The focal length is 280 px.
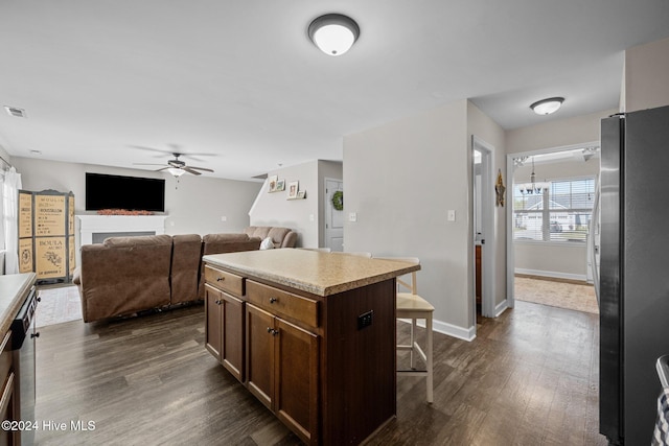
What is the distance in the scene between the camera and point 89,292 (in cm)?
299

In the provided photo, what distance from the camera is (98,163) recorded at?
6000 millimetres

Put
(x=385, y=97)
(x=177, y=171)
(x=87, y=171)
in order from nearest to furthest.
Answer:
(x=385, y=97) → (x=177, y=171) → (x=87, y=171)

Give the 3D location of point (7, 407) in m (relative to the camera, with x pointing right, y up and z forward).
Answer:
(-1.11, -0.63, 0.96)

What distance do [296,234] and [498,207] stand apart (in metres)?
3.86

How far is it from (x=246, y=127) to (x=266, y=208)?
3.59m

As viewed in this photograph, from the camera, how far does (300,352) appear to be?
1.37m

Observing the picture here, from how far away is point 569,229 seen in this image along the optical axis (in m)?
5.42

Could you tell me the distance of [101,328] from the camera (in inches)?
118

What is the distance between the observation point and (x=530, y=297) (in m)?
4.21

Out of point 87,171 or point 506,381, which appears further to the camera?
point 87,171

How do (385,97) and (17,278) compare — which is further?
(385,97)

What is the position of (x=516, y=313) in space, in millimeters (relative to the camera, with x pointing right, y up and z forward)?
(2265, -1129, 3520)

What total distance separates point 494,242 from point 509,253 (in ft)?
1.64

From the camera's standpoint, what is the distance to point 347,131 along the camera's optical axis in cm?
388

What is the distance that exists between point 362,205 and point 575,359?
2.59 m

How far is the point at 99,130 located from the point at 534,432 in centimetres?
534

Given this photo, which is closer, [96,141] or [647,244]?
[647,244]

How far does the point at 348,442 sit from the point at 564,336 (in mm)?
2660

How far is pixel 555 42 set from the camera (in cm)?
191

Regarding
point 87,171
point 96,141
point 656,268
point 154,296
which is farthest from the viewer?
point 87,171

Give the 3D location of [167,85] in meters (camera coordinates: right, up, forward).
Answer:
(-1.49, 1.24, 2.54)

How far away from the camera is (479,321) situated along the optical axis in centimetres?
330
